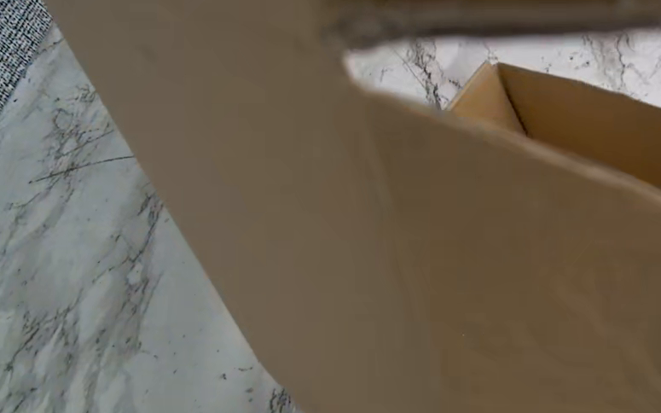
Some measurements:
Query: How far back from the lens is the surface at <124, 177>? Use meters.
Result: It's 0.411 meters away.
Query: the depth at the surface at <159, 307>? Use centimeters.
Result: 33.3 centimeters from the camera.
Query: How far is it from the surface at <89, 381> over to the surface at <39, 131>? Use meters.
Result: roughly 0.231 meters
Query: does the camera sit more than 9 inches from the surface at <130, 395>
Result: Yes
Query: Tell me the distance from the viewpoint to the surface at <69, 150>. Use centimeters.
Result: It's 45.6 centimeters away.
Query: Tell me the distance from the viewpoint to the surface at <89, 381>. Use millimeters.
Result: The camera is 324 millimeters from the surface at <89, 381>.
